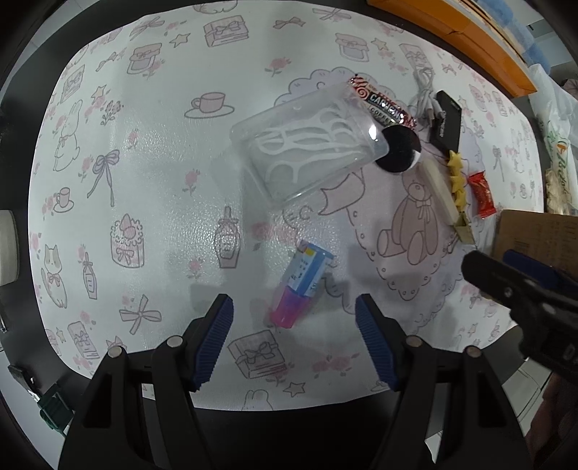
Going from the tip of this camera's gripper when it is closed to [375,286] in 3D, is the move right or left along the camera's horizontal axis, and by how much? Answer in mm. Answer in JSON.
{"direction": "right", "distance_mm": 61}

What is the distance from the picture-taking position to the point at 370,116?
0.141 meters

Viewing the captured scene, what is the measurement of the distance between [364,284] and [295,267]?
0.054m

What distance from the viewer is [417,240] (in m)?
0.156

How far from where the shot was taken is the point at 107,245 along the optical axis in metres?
0.121

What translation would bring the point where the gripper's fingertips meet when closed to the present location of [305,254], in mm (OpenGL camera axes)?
(7, 25, 0)

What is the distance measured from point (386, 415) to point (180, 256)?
0.263 m

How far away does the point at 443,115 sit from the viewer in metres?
0.132

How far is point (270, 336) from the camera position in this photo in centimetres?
14.6

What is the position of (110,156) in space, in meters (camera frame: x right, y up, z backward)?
(-0.137, 0.061, -0.115)

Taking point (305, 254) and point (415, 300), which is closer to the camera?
point (305, 254)

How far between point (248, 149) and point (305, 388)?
18.7 centimetres

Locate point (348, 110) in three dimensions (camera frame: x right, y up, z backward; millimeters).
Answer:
(39, 93, -138)

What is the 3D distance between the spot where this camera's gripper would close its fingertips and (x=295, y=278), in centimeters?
1.2

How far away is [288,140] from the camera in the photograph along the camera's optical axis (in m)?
0.135

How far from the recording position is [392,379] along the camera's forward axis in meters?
0.063

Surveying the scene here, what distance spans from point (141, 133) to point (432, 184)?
22.3cm

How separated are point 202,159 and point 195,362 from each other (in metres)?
0.117

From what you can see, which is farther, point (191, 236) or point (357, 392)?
point (357, 392)

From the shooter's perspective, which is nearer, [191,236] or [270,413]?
[191,236]

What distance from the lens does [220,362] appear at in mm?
143

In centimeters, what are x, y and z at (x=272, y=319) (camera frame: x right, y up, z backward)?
(-1.5, -5.5, -14.5)

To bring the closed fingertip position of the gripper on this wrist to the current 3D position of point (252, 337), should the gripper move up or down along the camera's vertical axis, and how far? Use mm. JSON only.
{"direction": "down", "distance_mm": 34}

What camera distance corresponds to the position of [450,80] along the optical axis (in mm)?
151

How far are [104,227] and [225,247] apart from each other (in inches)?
3.88
